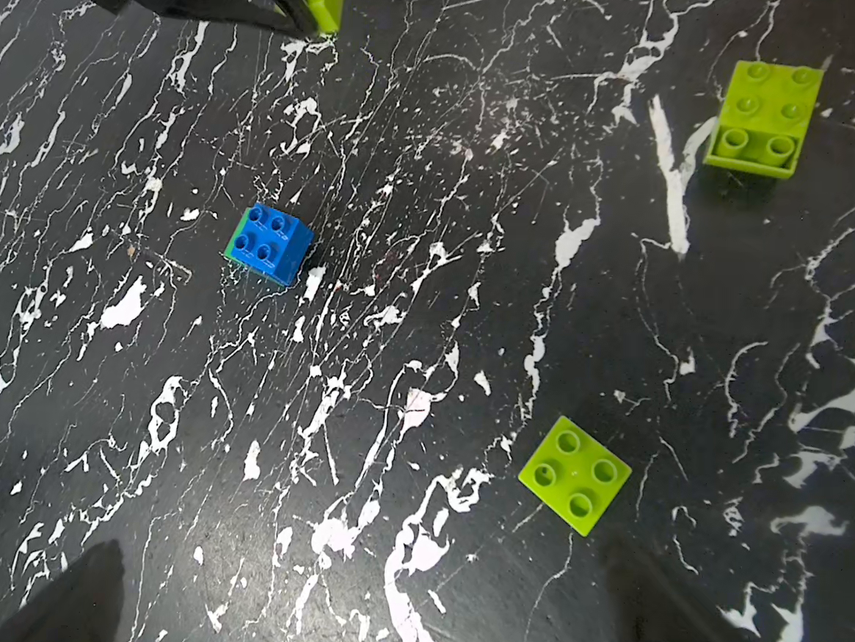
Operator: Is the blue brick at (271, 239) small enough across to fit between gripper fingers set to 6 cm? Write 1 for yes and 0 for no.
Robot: 1
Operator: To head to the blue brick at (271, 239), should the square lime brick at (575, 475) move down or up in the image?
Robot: Up.
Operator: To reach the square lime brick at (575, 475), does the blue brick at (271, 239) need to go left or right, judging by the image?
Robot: Right.
